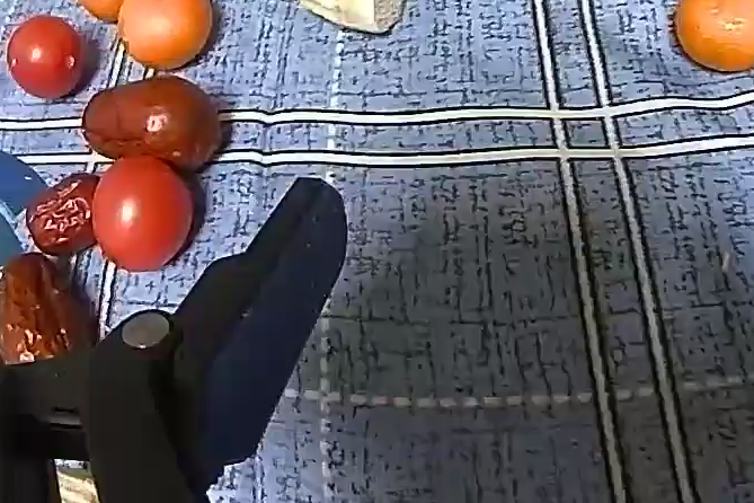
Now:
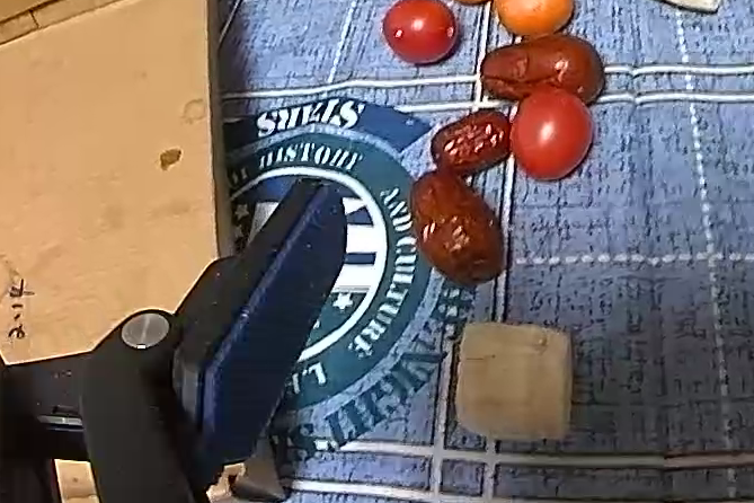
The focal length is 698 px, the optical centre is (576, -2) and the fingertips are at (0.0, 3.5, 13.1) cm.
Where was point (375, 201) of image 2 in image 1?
out of view
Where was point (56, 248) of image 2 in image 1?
out of view
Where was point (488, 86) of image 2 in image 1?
[91, 140]
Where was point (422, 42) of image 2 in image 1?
[40, 76]
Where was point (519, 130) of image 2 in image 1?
[98, 207]
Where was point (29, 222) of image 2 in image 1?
out of view
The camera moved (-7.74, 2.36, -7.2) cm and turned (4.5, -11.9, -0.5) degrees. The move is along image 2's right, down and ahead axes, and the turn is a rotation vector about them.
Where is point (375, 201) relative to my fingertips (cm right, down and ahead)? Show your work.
Match in image 1: out of view, so can't triangulate
Depth ≈ 24.6 cm
Right of the camera ≈ -7.5 cm
Down from the camera ≈ 7.6 cm
Offset = (right, down, depth) − fingertips = (-7.5, 7.6, 24.6) − (0.0, 3.5, 13.1) = (-7.5, 4.1, 11.5) cm
Between the fingers? no
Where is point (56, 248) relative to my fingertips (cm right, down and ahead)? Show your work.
Match in image 1: out of view, so can't triangulate
Depth ≈ 21.6 cm
Right of the camera ≈ -21.6 cm
Down from the camera ≈ 10.4 cm
Offset = (right, down, depth) − fingertips = (-21.6, 10.4, 21.6) − (0.0, 3.5, 13.1) = (-21.6, 6.9, 8.5) cm
Between the fingers? no
